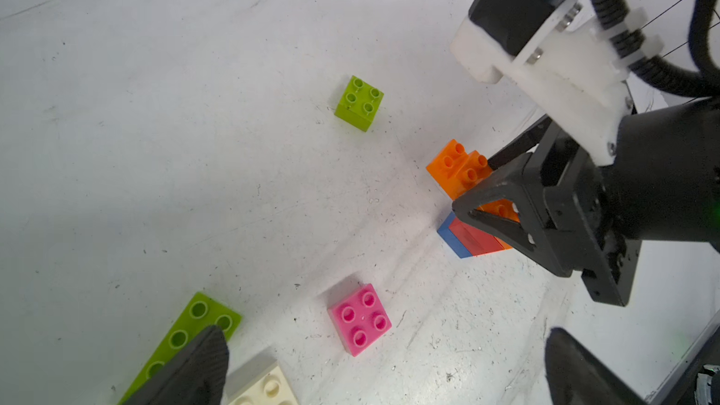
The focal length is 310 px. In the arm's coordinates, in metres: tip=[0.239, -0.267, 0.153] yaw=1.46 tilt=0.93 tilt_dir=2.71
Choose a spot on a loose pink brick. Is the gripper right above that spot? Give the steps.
Loose pink brick: pixel (360, 319)
Spot straight below the gripper: (310, 320)
Gap right in the image: about 0.029 m
Gap up in the image: about 0.000 m
Image right, in the arm's axes = (cos(yaw), sin(yaw)) = (cos(1.46), sin(1.46)) = (0.111, 0.994)
Image up, in the arm's axes = (-sin(yaw), cos(yaw)) = (-0.994, 0.111)
Move = gap right * image right + gap up * image up = 0.029 * (0.111, 0.994) + 0.000 * (-0.994, 0.111) = (0.003, 0.029) m
Goal = tip + move = (0.239, -0.267) + (0.003, 0.029) = (0.242, -0.238) m
Distance to move = sqrt(0.003^2 + 0.029^2) = 0.029 m
Lined up (within 0.02 m)? 0.029 >= 0.02, so no
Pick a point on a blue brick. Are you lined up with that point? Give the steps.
Blue brick: pixel (448, 236)
Spot straight below the gripper: (310, 320)
Gap right in the image: about 0.107 m
Gap up in the image: about 0.058 m
Image right, in the arm's axes = (cos(yaw), sin(yaw)) = (cos(1.46), sin(1.46)) = (0.111, 0.994)
Image up, in the arm's axes = (-sin(yaw), cos(yaw)) = (-0.994, 0.111)
Move = gap right * image right + gap up * image up = 0.107 * (0.111, 0.994) + 0.058 * (-0.994, 0.111) = (-0.046, 0.113) m
Goal = tip + move = (0.239, -0.267) + (-0.046, 0.113) = (0.193, -0.154) m
Distance to move = sqrt((-0.046)^2 + 0.113^2) = 0.122 m
Lined up (within 0.02 m)? 0.122 >= 0.02, so no
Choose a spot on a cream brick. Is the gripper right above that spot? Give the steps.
Cream brick: pixel (262, 404)
Spot straight below the gripper: (310, 320)
Gap right in the image: about -0.026 m
Gap up in the image: about -0.039 m
Image right, in the arm's axes = (cos(yaw), sin(yaw)) = (cos(1.46), sin(1.46)) = (0.111, 0.994)
Image up, in the arm's axes = (-sin(yaw), cos(yaw)) = (-0.994, 0.111)
Move = gap right * image right + gap up * image up = -0.026 * (0.111, 0.994) + (-0.039) * (-0.994, 0.111) = (0.036, -0.030) m
Goal = tip + move = (0.239, -0.267) + (0.036, -0.030) = (0.275, -0.297) m
Distance to move = sqrt(0.036^2 + (-0.030)^2) = 0.047 m
Lined up (within 0.02 m)? 0.047 >= 0.02, so no
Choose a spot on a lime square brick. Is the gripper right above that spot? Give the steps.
Lime square brick: pixel (358, 102)
Spot straight below the gripper: (310, 320)
Gap right in the image: about 0.021 m
Gap up in the image: about 0.154 m
Image right, in the arm's axes = (cos(yaw), sin(yaw)) = (cos(1.46), sin(1.46)) = (0.111, 0.994)
Image up, in the arm's axes = (-sin(yaw), cos(yaw)) = (-0.994, 0.111)
Move = gap right * image right + gap up * image up = 0.021 * (0.111, 0.994) + 0.154 * (-0.994, 0.111) = (-0.151, 0.038) m
Goal = tip + move = (0.239, -0.267) + (-0.151, 0.038) = (0.088, -0.229) m
Distance to move = sqrt((-0.151)^2 + 0.038^2) = 0.156 m
Lined up (within 0.02 m)? 0.156 >= 0.02, so no
